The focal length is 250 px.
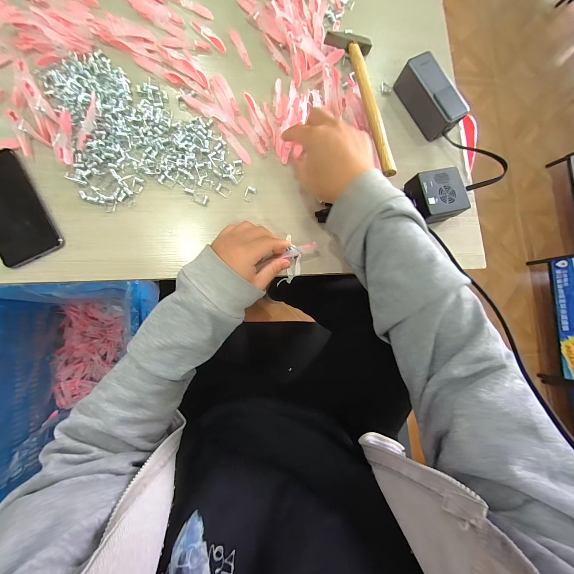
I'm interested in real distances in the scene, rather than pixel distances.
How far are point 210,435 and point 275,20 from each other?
69.7cm

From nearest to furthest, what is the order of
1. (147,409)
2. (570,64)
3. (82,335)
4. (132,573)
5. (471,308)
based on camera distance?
1. (132,573)
2. (471,308)
3. (147,409)
4. (82,335)
5. (570,64)

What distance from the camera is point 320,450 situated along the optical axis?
1.035ft

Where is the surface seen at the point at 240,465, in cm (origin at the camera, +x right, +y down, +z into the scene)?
(-5.6, 21.7, 29.8)

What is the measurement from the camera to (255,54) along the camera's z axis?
1.410 feet

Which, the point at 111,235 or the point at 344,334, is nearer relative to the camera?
the point at 111,235

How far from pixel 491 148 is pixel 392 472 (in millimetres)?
1956

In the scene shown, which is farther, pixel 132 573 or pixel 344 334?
pixel 344 334

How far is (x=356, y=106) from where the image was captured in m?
0.440

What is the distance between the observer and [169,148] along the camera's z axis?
0.382 meters

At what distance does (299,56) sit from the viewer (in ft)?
1.402

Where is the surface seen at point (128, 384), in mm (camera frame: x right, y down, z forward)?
(-188, 115, 290)

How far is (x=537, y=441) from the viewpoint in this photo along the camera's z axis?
20.7 centimetres

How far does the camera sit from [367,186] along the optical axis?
0.926ft

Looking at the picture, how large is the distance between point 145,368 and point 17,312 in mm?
920

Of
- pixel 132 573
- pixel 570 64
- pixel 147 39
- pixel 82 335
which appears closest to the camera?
pixel 132 573

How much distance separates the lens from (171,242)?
37.4 cm

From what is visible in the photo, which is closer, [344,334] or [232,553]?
[232,553]

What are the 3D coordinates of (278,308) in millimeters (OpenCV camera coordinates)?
(-37, 99, 1111)

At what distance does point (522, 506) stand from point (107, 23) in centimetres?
79.8

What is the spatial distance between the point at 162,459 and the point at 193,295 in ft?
0.606

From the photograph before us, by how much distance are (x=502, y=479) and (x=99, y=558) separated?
1.023ft

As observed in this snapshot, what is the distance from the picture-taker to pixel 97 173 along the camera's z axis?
1.203 ft
